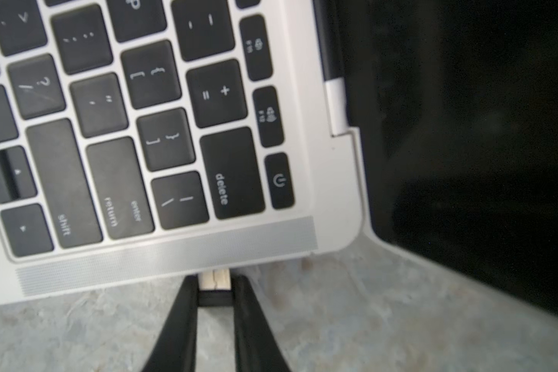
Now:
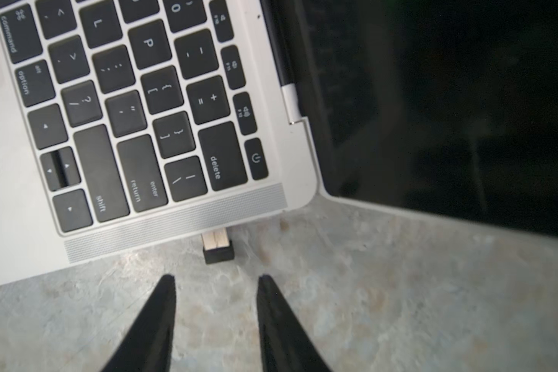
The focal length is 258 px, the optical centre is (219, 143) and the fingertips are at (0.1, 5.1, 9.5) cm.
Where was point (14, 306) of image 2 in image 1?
out of view
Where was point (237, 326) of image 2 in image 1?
out of view
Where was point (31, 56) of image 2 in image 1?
out of view
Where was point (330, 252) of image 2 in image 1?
[363, 301]
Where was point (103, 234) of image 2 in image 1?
[68, 263]
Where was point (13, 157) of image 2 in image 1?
out of view
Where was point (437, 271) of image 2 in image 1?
[500, 335]
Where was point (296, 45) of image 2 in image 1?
[349, 21]
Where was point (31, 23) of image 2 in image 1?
out of view
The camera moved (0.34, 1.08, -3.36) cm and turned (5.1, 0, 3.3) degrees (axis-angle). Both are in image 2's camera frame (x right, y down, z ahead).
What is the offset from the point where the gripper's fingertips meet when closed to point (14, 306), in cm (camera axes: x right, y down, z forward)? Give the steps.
Match in image 1: out of view, so can't triangulate
Depth ~ 13.5 cm
Right of the camera ~ -10.7 cm
Down from the camera ~ 8.0 cm
From the fingertips = (right, down, depth) - fingertips = (-10.7, 8.0, 13.5) - (0.1, 5.1, 9.5) = (-10.8, 2.9, 4.0) cm
Between the fingers? no
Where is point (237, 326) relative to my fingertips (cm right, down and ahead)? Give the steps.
Match in image 1: out of view, so can't triangulate
Depth ~ 13.1 cm
Right of the camera ~ 0.9 cm
Down from the camera ~ 8.7 cm
From the fingertips = (right, down, depth) - fingertips = (0.9, 8.7, 13.1) - (0.1, 5.1, 9.5) = (0.8, 3.6, 3.6) cm
Between the fingers? no
